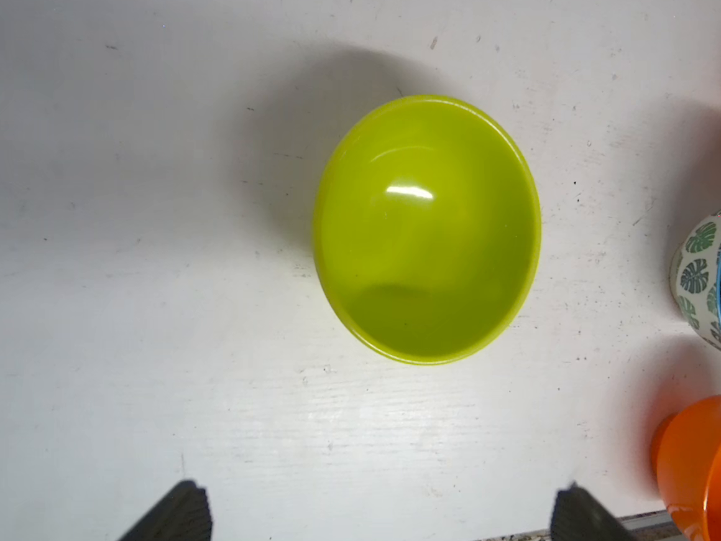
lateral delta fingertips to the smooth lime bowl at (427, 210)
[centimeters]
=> 2.2 centimeters to the right, more or less.
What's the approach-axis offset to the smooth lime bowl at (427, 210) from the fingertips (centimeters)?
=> The smooth lime bowl at (427, 210) is 15.5 centimeters ahead.
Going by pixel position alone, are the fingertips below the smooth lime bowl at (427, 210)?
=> Yes.
